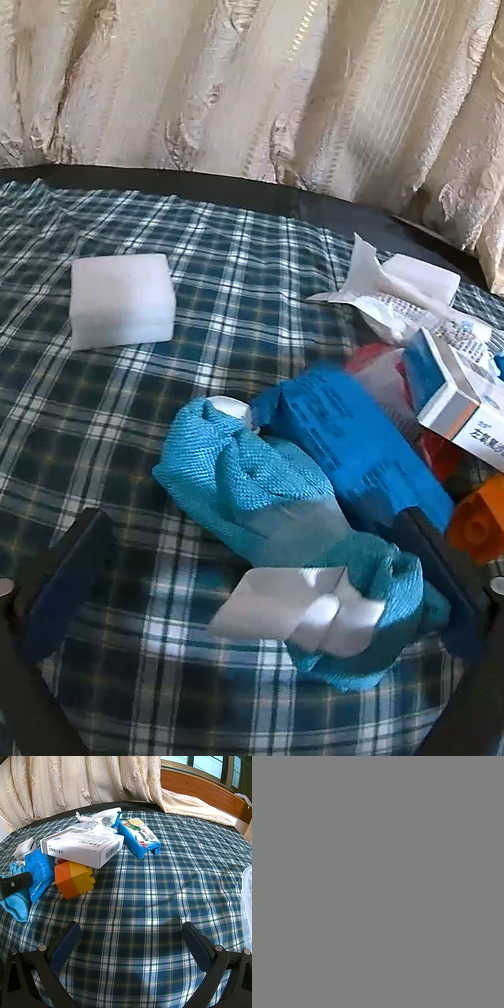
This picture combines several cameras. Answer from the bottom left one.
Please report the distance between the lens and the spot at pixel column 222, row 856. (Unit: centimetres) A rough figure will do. 18
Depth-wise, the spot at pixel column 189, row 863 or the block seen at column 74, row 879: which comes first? block seen at column 74, row 879
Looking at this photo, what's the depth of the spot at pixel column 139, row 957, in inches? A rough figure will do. 4
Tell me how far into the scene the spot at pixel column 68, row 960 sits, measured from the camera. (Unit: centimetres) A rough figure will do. 9
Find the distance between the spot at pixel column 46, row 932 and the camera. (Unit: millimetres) 105
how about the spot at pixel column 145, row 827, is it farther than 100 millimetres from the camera Yes
